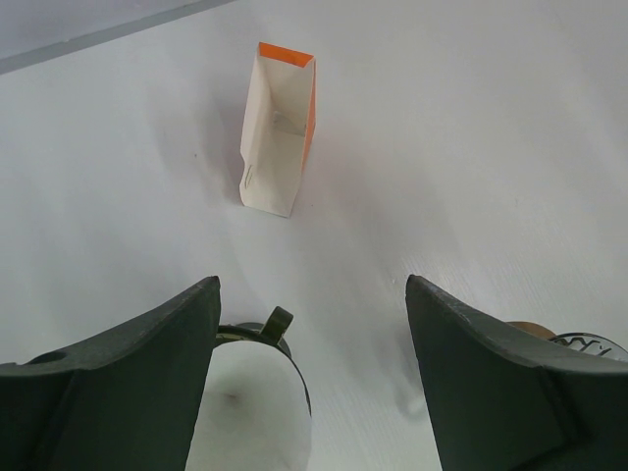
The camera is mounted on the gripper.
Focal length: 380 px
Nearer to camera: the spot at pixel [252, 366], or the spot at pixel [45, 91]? spot at pixel [252, 366]
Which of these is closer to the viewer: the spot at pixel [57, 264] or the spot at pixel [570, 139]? spot at pixel [57, 264]
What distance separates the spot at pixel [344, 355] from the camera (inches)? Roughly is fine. 17
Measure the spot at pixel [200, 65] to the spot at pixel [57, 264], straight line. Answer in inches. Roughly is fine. 11
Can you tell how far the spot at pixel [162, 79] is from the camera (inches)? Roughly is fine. 18
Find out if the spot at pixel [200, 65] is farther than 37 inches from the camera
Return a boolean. false
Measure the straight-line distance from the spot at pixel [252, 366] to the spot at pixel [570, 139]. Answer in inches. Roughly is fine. 20
